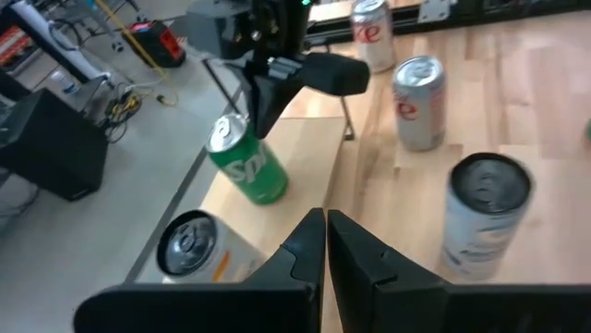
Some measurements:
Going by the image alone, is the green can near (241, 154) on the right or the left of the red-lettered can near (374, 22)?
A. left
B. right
A
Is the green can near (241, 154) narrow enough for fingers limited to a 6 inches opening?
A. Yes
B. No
A
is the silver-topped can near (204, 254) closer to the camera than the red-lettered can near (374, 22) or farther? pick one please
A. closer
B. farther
A
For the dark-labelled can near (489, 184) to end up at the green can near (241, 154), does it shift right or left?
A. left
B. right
A
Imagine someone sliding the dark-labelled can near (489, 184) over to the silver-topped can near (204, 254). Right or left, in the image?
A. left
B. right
A
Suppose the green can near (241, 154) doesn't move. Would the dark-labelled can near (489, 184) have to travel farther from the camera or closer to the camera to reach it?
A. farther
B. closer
A
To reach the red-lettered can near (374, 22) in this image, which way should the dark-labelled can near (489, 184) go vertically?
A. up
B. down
A
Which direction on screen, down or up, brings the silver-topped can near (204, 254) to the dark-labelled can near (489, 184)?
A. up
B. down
A
